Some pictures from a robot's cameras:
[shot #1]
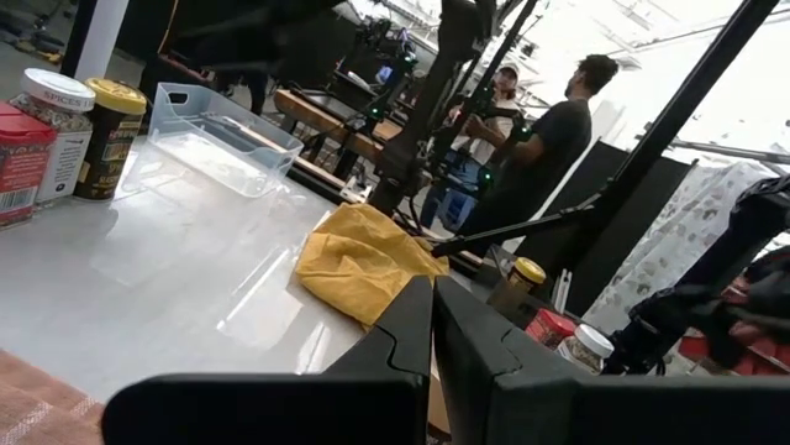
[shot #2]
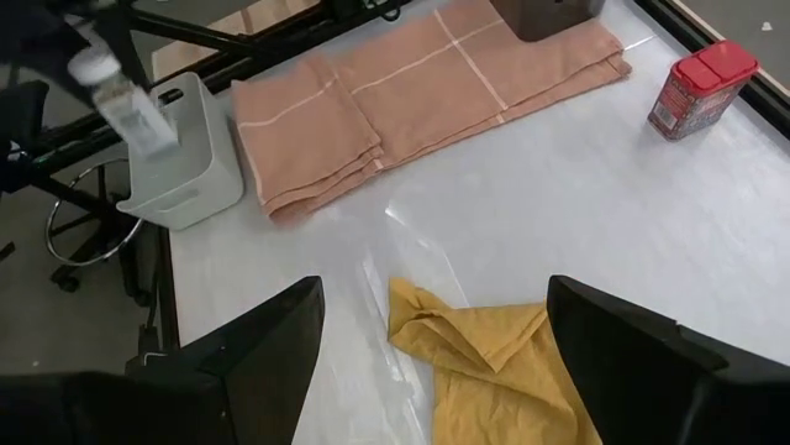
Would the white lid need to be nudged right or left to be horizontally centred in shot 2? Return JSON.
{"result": "right"}

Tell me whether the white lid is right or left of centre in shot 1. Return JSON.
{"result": "right"}

